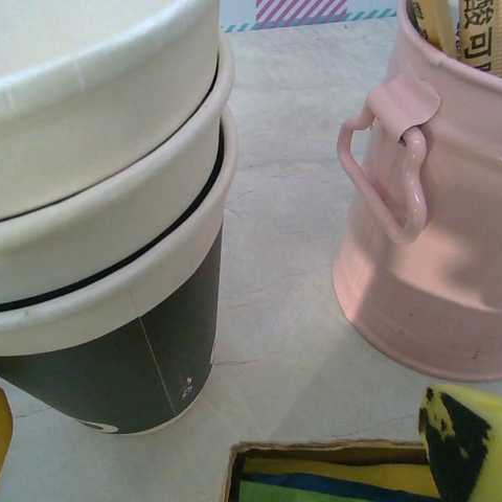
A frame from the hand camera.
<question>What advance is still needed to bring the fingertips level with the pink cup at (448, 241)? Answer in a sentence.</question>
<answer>Only counting the approach direction, the pink cup at (448, 241) is forward of the fingertip plane by 3.5cm.</answer>
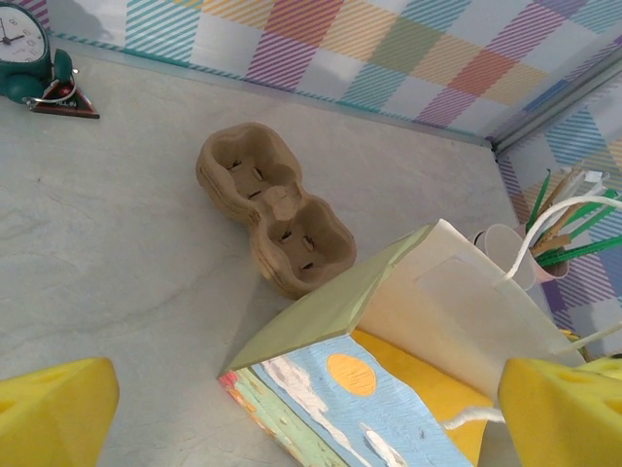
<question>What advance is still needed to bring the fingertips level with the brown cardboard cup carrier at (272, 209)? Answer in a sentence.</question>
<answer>Only counting the approach direction, the brown cardboard cup carrier at (272, 209) is forward of the fingertip plane by 32.6cm.</answer>
